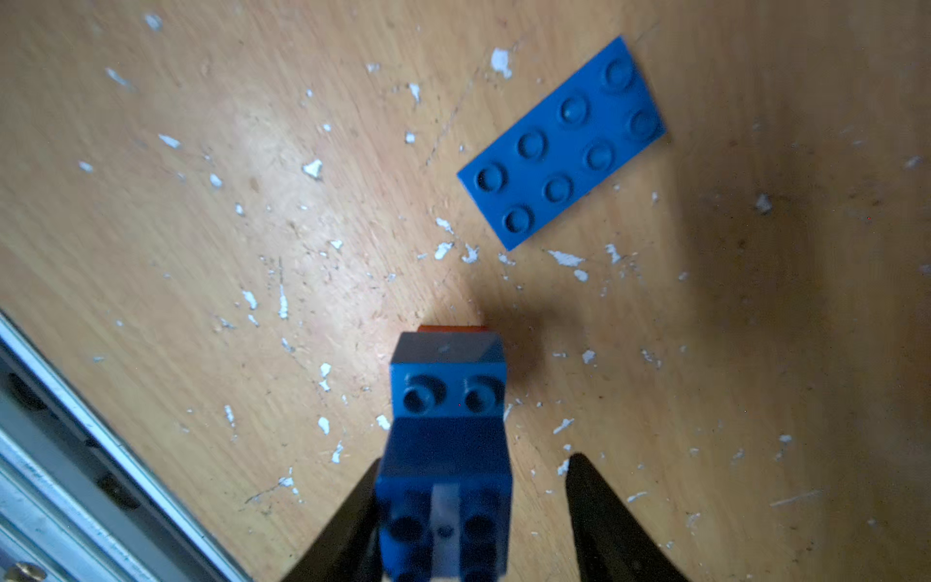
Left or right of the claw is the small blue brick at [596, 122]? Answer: right
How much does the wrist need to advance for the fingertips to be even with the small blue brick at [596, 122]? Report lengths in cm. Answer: 5.3
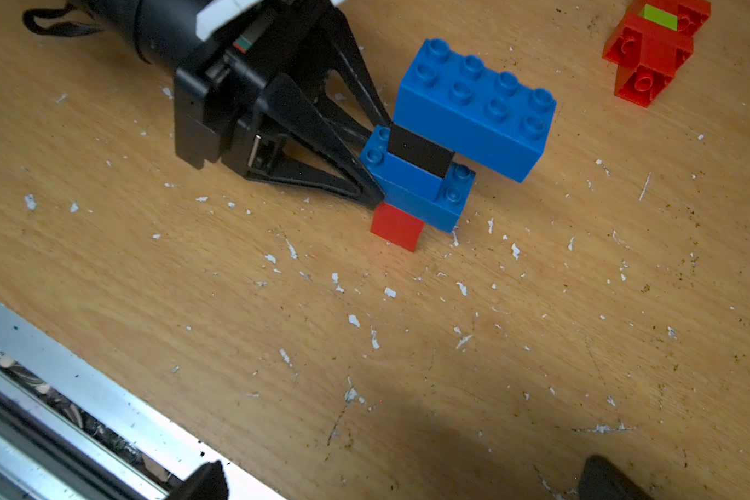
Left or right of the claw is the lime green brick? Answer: right
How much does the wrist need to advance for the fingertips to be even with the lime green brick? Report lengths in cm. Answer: 32.4
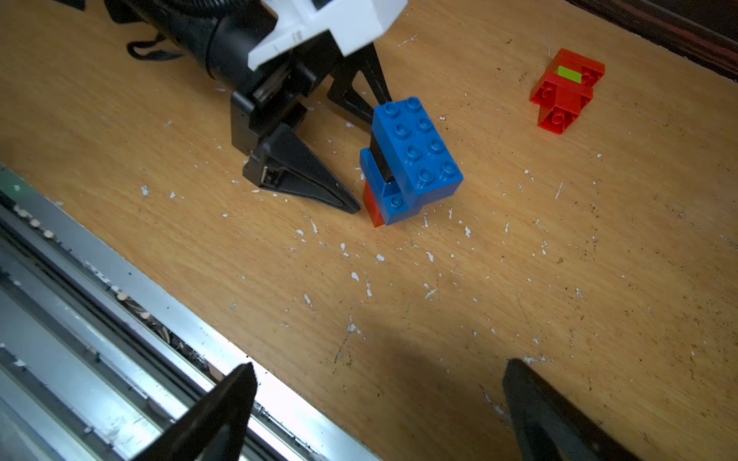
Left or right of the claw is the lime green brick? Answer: right
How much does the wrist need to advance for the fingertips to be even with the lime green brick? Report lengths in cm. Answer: 32.2
